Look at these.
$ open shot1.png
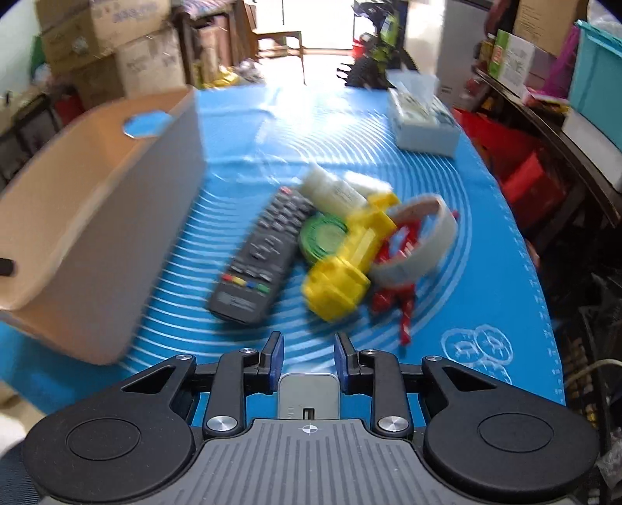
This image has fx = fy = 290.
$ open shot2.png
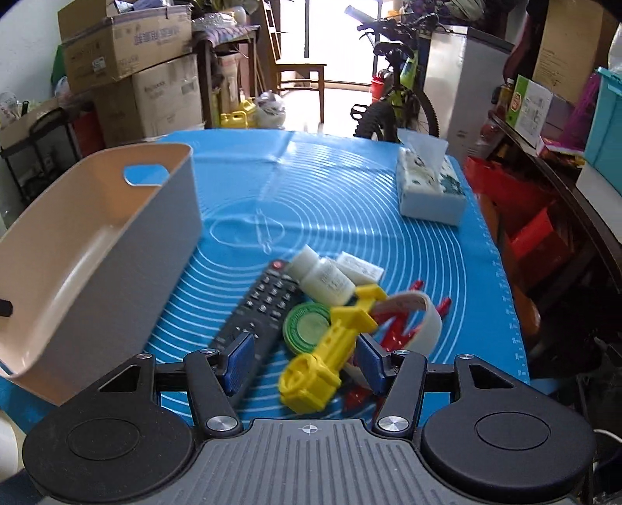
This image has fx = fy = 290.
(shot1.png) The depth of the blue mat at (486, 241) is 27.9 cm.
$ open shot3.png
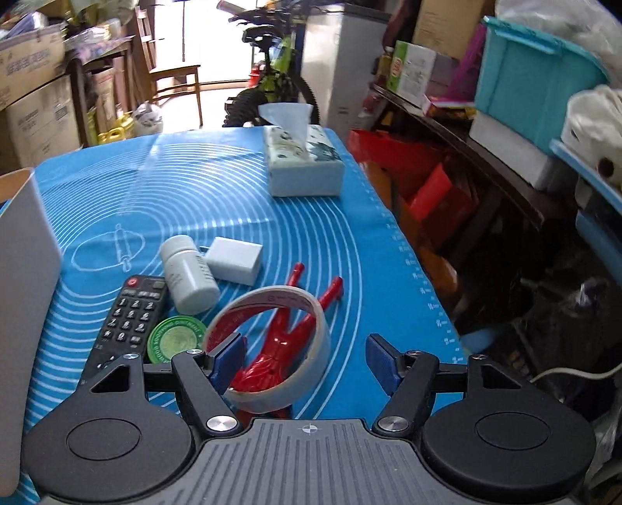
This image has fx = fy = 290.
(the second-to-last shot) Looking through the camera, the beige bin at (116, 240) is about 17.5 cm away.
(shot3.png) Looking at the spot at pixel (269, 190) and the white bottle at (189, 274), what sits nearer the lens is the white bottle at (189, 274).
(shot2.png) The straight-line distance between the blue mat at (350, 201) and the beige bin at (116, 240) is 31.7 cm.
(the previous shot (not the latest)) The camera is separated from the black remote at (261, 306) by 26.2 cm.
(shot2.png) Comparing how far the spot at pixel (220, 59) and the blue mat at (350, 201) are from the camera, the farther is the spot at pixel (220, 59).
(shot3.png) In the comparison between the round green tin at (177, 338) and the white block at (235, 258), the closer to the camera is the round green tin.
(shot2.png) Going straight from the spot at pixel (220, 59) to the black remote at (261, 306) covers 151.5 cm.
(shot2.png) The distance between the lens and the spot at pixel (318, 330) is 23.9 cm.
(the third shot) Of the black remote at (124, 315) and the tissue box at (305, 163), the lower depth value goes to the black remote.
